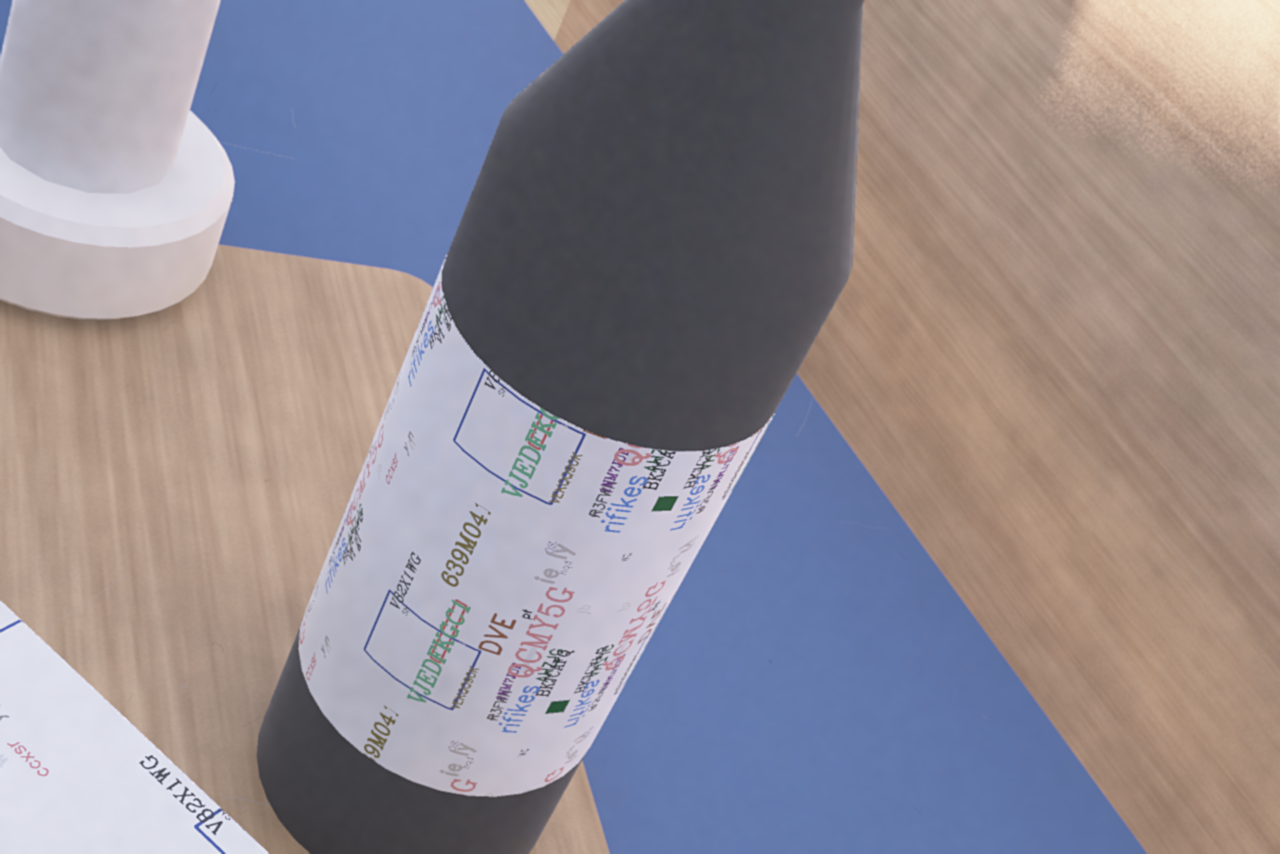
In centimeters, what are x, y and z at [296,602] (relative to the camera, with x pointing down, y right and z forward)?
(4.7, -9.2, 53.0)

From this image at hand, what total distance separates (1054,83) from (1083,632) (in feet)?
0.668

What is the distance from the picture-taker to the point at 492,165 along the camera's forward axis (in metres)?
0.380

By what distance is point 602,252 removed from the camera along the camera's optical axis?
1.184 feet

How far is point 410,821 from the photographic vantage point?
0.454 meters

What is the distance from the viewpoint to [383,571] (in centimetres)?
42.3

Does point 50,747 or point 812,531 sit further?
point 812,531

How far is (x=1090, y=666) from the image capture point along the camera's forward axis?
727 millimetres

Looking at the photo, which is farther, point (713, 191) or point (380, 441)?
point (380, 441)

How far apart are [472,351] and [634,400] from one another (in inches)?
1.38

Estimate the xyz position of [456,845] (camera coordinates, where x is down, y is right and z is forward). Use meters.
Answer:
(0.098, -0.043, 0.461)

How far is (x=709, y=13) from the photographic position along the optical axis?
35.2cm

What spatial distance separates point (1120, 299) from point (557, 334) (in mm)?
385

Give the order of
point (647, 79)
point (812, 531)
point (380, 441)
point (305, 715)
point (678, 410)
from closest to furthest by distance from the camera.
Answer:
point (647, 79) < point (678, 410) < point (380, 441) < point (305, 715) < point (812, 531)

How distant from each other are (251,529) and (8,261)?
0.350 ft

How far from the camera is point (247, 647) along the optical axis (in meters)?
0.512

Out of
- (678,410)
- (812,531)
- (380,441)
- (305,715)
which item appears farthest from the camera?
(812,531)

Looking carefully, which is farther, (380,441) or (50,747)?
(380,441)

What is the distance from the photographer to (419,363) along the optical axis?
16.00 inches

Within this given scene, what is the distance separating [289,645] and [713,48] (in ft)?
0.764

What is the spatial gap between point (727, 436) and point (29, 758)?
152mm

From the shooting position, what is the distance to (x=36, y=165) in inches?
22.30

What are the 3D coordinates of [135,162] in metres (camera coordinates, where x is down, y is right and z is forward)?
(-0.077, -0.146, 0.571)
